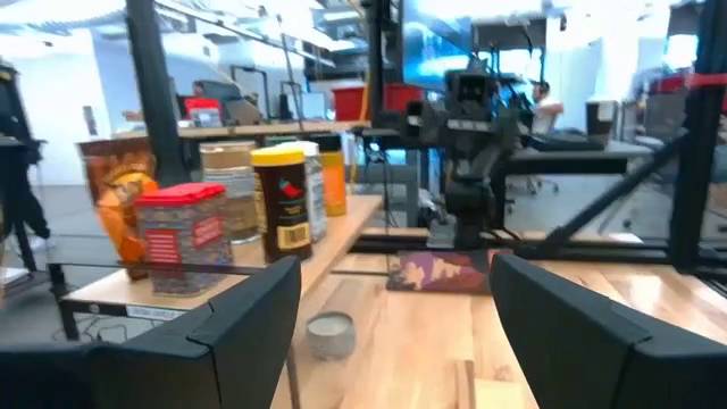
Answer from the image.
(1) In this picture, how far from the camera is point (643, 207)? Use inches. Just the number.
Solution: 140.5
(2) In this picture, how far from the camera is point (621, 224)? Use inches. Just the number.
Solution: 124.2
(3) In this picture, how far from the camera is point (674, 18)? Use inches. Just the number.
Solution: 168.5
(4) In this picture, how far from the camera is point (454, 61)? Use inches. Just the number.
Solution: 53.4
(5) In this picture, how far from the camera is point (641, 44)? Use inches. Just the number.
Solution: 175.6
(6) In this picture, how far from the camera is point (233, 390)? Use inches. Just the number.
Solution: 2.6
